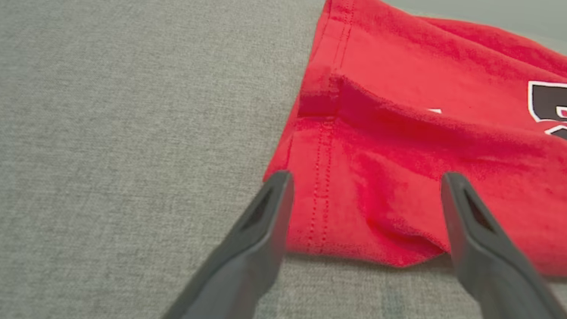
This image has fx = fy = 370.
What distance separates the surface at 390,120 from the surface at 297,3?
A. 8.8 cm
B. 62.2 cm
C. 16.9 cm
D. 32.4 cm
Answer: C
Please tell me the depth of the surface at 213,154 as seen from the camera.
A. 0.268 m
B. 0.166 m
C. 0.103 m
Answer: B
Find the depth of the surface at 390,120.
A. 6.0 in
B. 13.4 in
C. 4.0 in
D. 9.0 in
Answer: A
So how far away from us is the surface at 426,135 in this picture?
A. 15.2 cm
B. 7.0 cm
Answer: A
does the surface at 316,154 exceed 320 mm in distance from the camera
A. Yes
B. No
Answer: B
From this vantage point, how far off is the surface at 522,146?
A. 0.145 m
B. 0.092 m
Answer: A
